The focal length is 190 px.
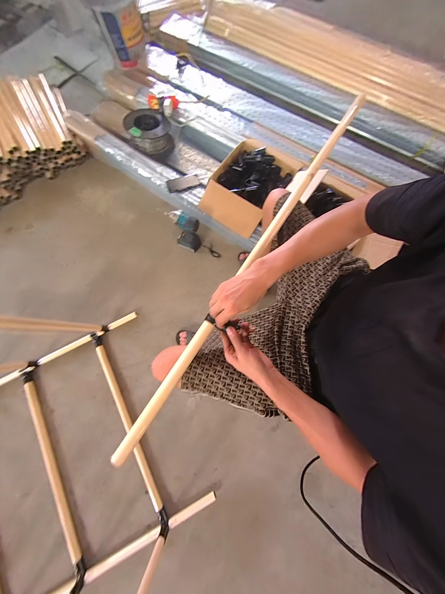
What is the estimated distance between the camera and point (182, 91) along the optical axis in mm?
1177

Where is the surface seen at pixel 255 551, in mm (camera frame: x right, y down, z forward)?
(131, 1023, 784)

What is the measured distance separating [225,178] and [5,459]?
1630 millimetres

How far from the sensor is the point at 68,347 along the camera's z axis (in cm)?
91.9

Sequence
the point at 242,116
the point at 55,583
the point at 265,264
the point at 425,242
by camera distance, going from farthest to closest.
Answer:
the point at 242,116
the point at 55,583
the point at 265,264
the point at 425,242

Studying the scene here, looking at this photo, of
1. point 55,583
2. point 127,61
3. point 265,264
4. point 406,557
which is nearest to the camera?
point 406,557

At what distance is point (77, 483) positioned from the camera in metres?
0.814

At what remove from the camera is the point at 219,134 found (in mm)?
1031

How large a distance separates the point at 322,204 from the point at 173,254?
75.2 cm

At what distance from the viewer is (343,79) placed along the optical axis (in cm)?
120.3

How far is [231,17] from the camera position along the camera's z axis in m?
1.258

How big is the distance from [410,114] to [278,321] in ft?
5.308

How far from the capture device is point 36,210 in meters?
1.123

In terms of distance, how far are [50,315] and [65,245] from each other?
386 millimetres

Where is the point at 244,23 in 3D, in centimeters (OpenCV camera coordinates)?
(14.5, -175.5, 125.2)

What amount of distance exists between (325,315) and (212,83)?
1.571m

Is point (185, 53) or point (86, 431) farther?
point (185, 53)

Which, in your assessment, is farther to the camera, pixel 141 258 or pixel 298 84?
pixel 298 84

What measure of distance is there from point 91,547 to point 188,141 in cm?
193.9

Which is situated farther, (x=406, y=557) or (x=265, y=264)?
(x=265, y=264)

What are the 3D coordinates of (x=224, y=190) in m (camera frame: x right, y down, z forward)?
(0.010, -0.485, 0.887)

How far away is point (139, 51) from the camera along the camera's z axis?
1264 mm

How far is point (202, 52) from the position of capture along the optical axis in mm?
1287
